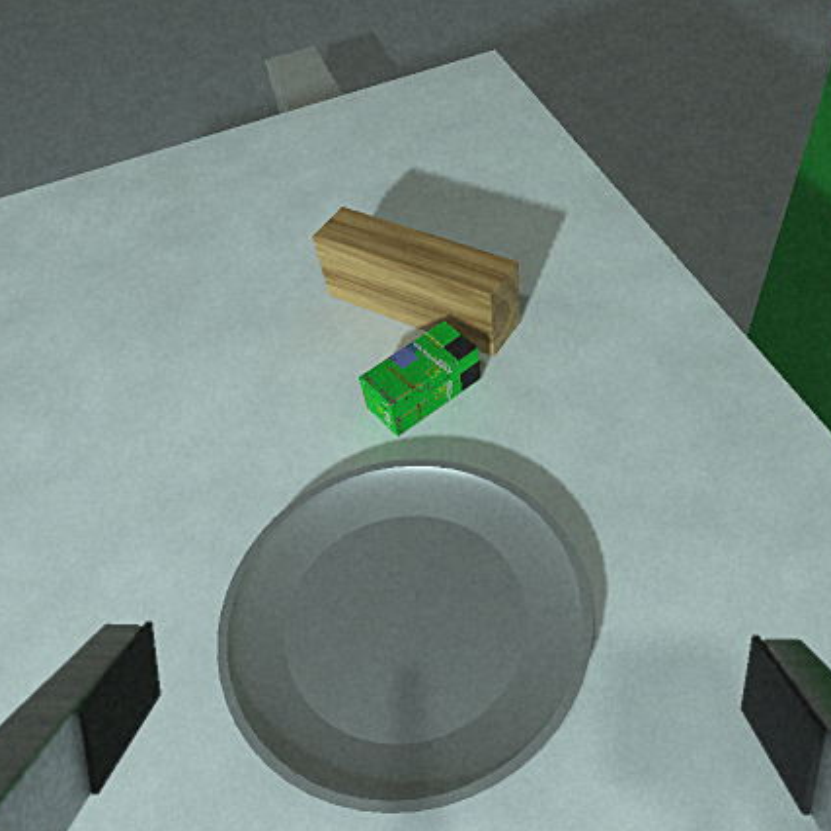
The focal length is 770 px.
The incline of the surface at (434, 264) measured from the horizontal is 1°.
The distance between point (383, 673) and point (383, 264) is 21.1 centimeters.
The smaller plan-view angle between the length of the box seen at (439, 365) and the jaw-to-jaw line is 41°.
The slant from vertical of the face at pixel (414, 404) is 1°.
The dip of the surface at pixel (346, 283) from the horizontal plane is 90°.
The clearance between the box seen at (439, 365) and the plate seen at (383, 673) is 2.2 centimeters.
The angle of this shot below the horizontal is 50°.
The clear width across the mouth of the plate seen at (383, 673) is 14.8 centimeters.
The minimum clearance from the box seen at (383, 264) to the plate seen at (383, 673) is 7.8 centimeters.
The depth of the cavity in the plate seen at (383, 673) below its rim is 0.8 centimeters.
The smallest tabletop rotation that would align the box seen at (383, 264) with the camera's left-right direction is 33°.
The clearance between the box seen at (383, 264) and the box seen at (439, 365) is 0.8 centimeters.
